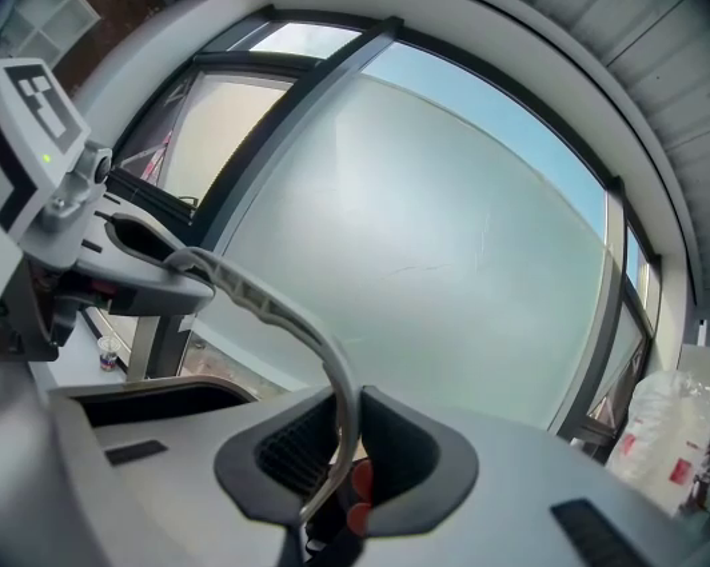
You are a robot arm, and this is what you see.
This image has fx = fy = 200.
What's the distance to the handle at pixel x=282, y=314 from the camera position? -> roughly 10.3 cm
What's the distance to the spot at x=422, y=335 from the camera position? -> roughly 61.3 cm
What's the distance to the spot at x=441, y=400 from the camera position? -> roughly 59.9 cm
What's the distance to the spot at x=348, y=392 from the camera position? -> roughly 8.9 cm
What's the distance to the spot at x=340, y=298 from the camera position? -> roughly 61.8 cm
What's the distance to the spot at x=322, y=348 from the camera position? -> roughly 9.4 cm
